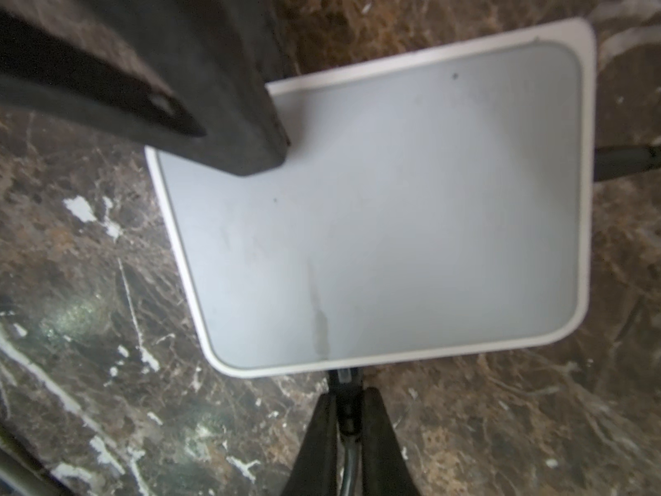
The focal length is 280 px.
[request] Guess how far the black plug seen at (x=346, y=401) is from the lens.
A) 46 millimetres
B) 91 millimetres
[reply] B
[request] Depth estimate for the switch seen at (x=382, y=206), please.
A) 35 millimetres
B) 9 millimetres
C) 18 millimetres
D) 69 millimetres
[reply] D
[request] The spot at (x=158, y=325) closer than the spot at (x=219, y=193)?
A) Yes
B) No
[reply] B
